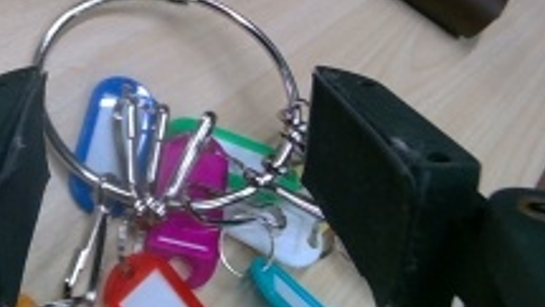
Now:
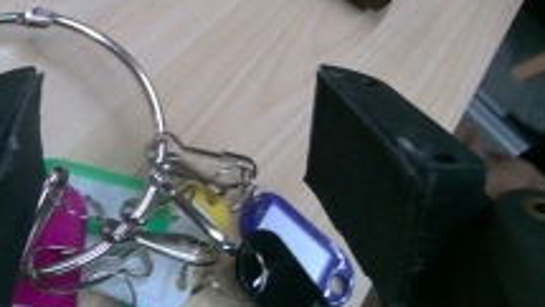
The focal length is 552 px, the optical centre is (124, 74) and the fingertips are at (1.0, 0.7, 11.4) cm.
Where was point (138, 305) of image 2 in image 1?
[274, 254]
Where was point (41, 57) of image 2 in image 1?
[177, 32]
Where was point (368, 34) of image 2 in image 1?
[462, 59]
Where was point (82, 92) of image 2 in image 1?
[214, 67]
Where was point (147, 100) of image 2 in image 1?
[281, 74]
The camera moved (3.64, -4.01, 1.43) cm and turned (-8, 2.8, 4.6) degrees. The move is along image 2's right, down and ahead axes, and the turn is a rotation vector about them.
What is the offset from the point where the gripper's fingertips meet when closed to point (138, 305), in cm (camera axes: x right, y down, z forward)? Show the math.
Same point in image 1: (274, 254)
Lens distortion: small
Without the rotation = (274, 254) rotated by (8, -2.8, -4.6) degrees = (251, 160)
Disparity in y = 160 − 305 = -145 px
Pixels from centre = 160 − 74 = 86 px
Depth = (focal length × move down − pixels from centre × move ahead) ÷ disparity = (552 × (-4.01) − 86 × 1.43) ÷ (-145) = (-2213.52 − 122.98) ÷ (-145) = -2336.5 ÷ (-145) = 16.1 cm
Right of the camera = (x − centre x) × depth ÷ focal length = (138 − 124) × 16.1 ÷ 552 = 0.4 cm
Down from the camera = (y − centre y) × depth ÷ focal length = (305 − 74) × 16.1 ÷ 552 = 6.7 cm
Offset = (right, down, depth) − fingertips = (0.4, 6.7, 16.1) − (1.0, 0.7, 11.4) = (-0.6, 6.0, 4.7) cm
Is that point where the fingertips would close? no
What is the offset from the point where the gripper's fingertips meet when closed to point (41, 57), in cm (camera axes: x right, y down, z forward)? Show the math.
Same point in image 1: (177, 32)
Lens distortion: small
Without the rotation = (177, 32) rotated by (8, -2.8, -4.6) degrees = (144, -50)
Disparity in y = -50 − 57 = -107 px
Pixels from centre = -50 − 74 = -124 px
Depth = (focal length × move down − pixels from centre × move ahead) ÷ disparity = (552 × (-4.01) − (-124) × 1.43) ÷ (-107) = (-2213.52 − (-177.32)) ÷ (-107) = -2036.2 ÷ (-107) = 19.0 cm
Right of the camera = (x − centre x) × depth ÷ focal length = (41 − 124) × 19.0 ÷ 552 = -2.9 cm
Down from the camera = (y − centre y) × depth ÷ focal length = (57 − 74) × 19.0 ÷ 552 = -0.6 cm
Offset = (right, down, depth) − fingertips = (-2.9, -0.6, 19.0) − (1.0, 0.7, 11.4) = (-3.9, -1.3, 7.6) cm
Is that point where the fingertips would close? no
